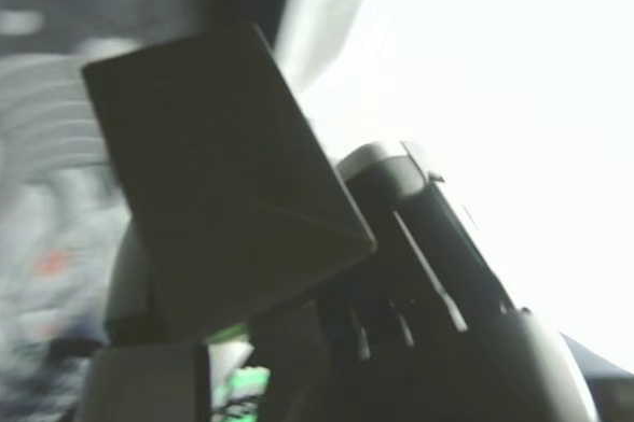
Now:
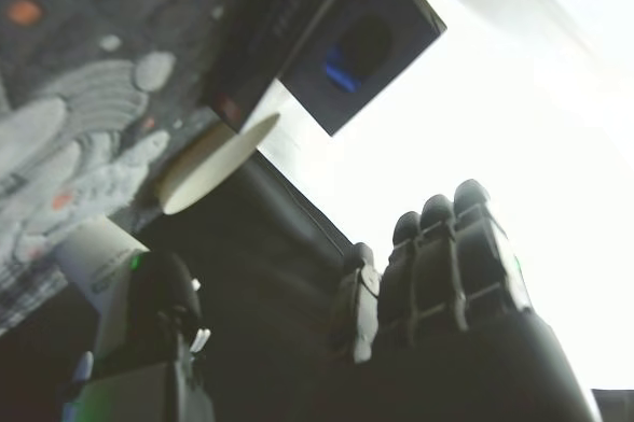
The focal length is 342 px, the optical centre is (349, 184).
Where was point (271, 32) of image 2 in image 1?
out of view
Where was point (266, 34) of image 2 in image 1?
out of view
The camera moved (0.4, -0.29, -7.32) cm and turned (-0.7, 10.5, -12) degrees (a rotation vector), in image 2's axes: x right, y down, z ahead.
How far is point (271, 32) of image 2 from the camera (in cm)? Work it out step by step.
In image 1: out of view, so can't triangulate
Depth ≈ 19.5 cm
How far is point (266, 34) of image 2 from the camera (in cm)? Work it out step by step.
In image 1: out of view, so can't triangulate
Depth ≈ 19.7 cm
